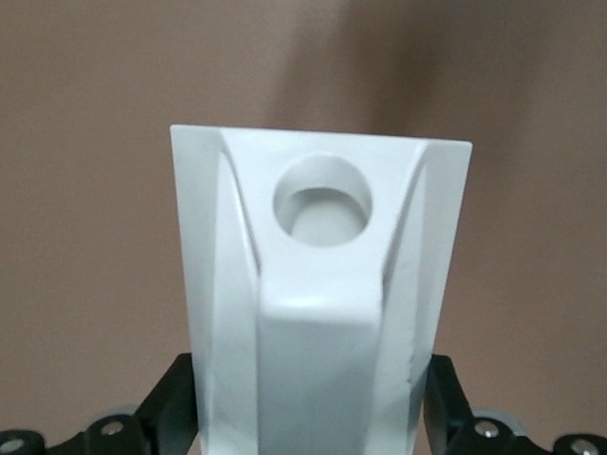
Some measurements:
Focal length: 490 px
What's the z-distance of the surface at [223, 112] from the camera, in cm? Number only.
50.4
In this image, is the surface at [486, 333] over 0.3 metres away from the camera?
Yes
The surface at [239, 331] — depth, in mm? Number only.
116
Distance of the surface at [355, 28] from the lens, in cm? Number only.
49.7
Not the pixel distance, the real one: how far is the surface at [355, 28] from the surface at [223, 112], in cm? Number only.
16.1
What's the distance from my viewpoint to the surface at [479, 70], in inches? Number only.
19.2
